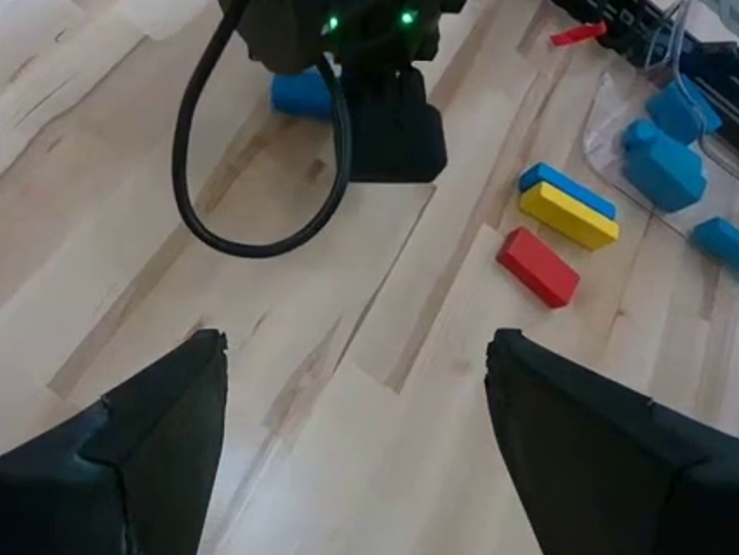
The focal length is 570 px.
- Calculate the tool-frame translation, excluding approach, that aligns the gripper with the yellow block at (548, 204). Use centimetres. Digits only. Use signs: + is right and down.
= 17.5, 5.7
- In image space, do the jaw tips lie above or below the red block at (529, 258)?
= below
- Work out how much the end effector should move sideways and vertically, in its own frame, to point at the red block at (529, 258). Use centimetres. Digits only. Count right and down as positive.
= 15.3, 9.0
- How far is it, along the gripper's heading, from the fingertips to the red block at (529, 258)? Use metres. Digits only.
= 0.295
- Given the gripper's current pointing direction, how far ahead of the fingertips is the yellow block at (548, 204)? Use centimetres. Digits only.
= 32.5
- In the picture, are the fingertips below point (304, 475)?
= no
